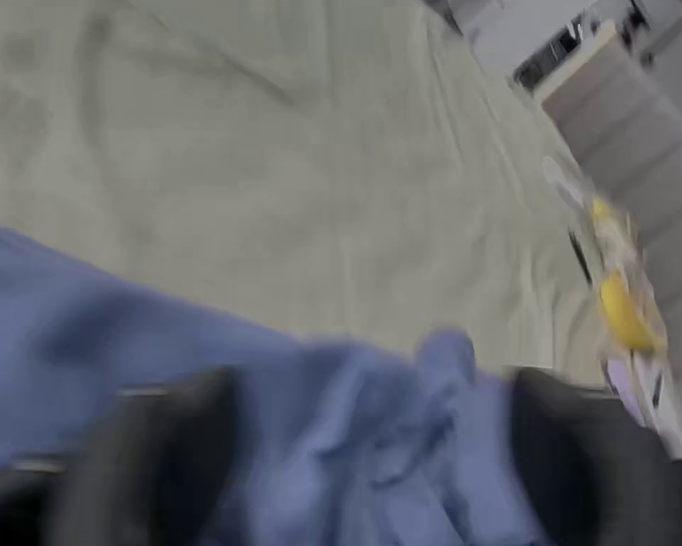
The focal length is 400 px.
- what's the gap in depth from point [124, 216] to point [606, 374]
(in cm)
- Point [606, 374] sits 28.6 centimeters further back.
- How far back from the lens is point [395, 95] in cm?
- The depth is 48.4 centimeters.
- What's the z-distance of point [667, 349] from the camera in cm?
- Roughly 71.2 centimeters from the viewpoint.
